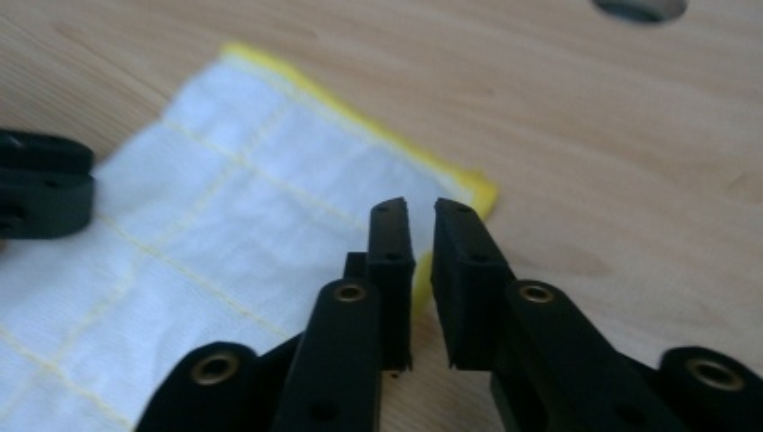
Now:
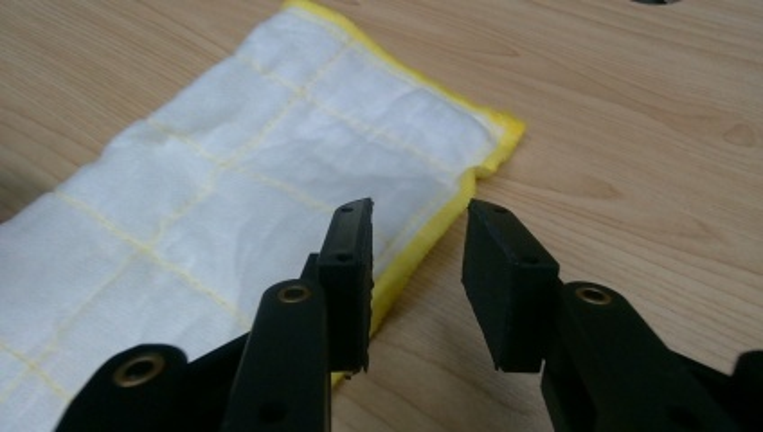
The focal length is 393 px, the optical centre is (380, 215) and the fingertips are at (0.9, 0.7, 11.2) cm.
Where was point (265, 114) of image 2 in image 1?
[197, 187]
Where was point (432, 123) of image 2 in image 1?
[389, 191]
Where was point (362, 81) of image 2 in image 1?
[310, 141]
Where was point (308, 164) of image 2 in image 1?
[241, 252]
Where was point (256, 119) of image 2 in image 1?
[187, 194]
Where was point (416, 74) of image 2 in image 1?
[374, 127]
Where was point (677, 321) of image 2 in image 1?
out of view
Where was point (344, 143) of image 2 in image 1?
[286, 222]
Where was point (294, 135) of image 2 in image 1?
[230, 212]
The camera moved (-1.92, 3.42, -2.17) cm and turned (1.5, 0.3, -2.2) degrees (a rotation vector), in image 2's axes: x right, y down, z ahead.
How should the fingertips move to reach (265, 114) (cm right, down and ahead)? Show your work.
Match in image 1: (197, 187)
Lens distortion: small
Corrected for the turn = (197, 187) rotated by (-1.5, -0.3, 2.2) degrees = (196, 190)
Shift in y = 190 − 114 = 76 px
Pixels from centre = 190 − 215 = -25 px
Depth = (focal length × move down − pixels from centre × move ahead) ÷ shift = (393 × 3.42 − (-25) × (-2.17)) ÷ 76 = (1344.06 − 54.25) ÷ 76 = 1289.81 ÷ 76 = 17.0 cm
Right of the camera = (x − centre x) × depth ÷ focal length = (265 − 380) × 17.0 ÷ 393 = -5.0 cm
Down from the camera = (y − centre y) × depth ÷ focal length = (114 − 215) × 17.0 ÷ 393 = -4.4 cm
Offset = (right, down, depth) − fingertips = (-5.0, -4.4, 17.0) − (0.9, 0.7, 11.2) = (-5.9, -5.1, 5.8) cm
Between the fingers? no
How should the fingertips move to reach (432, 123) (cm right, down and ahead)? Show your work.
Match in image 1: (389, 191)
Lens distortion: small
Corrected for the turn = (389, 191) rotated by (-1.5, -0.3, 2.2) degrees = (388, 202)
Shift in y = 202 − 123 = 79 px
Pixels from centre = 202 − 215 = -13 px
Depth = (focal length × move down − pixels from centre × move ahead) ÷ shift = (393 × 3.42 − (-13) × (-2.17)) ÷ 79 = (1344.06 − 28.21) ÷ 79 = 1315.85 ÷ 79 = 16.7 cm
Right of the camera = (x − centre x) × depth ÷ focal length = (432 − 380) × 16.7 ÷ 393 = 2.2 cm
Down from the camera = (y − centre y) × depth ÷ focal length = (123 − 215) × 16.7 ÷ 393 = -3.9 cm
Offset = (right, down, depth) − fingertips = (2.2, -3.9, 16.7) − (0.9, 0.7, 11.2) = (1.3, -4.6, 5.5) cm
Between the fingers? no
